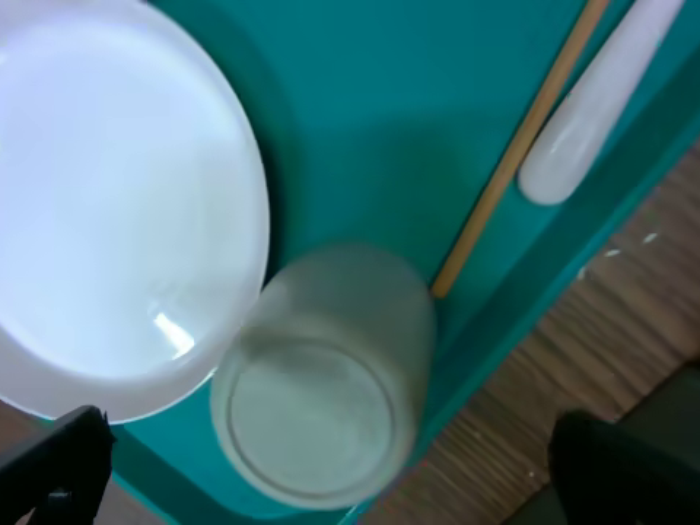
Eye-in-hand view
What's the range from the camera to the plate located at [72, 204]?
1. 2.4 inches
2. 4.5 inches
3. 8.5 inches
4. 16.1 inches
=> 3. 8.5 inches
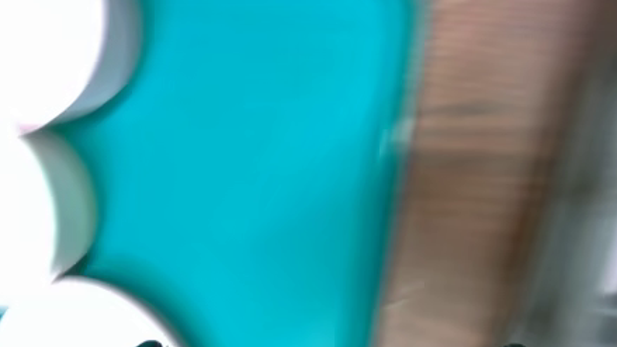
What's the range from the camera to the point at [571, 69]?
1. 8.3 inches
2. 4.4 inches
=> 1. 8.3 inches
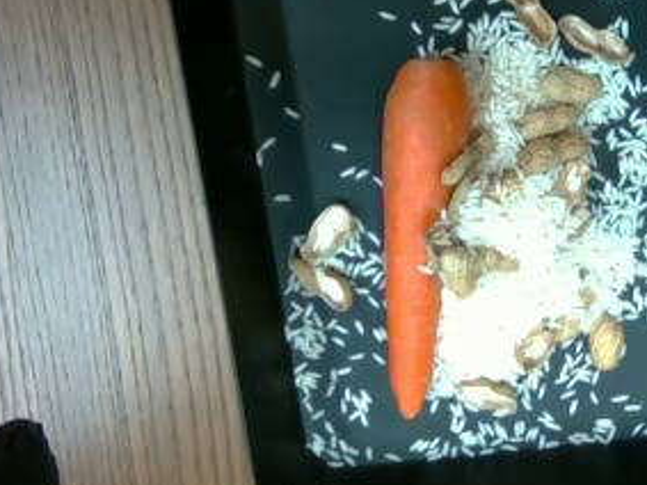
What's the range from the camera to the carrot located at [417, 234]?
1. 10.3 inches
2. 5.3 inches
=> 1. 10.3 inches
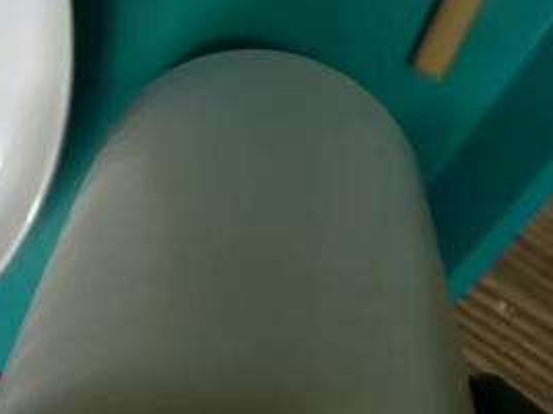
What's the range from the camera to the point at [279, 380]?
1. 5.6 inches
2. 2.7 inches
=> 2. 2.7 inches
